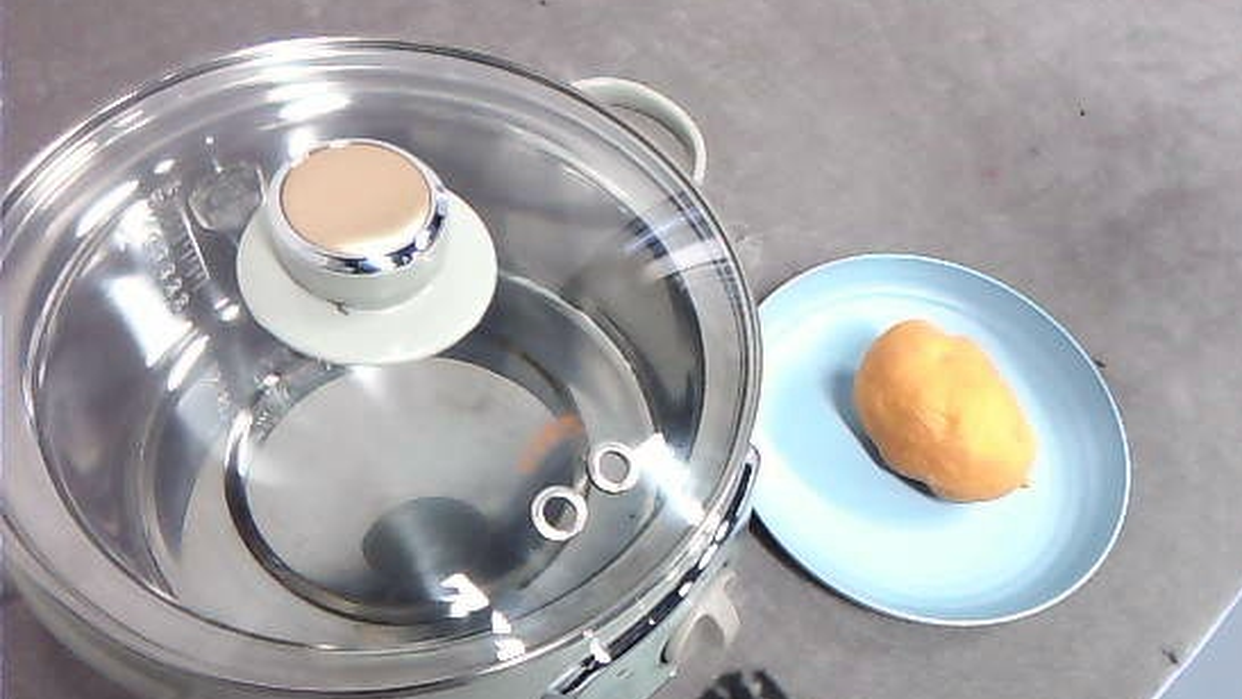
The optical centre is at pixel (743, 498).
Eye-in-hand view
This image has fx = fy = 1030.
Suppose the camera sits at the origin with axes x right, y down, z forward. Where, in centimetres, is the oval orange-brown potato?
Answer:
(9.0, -3.3, 45.6)
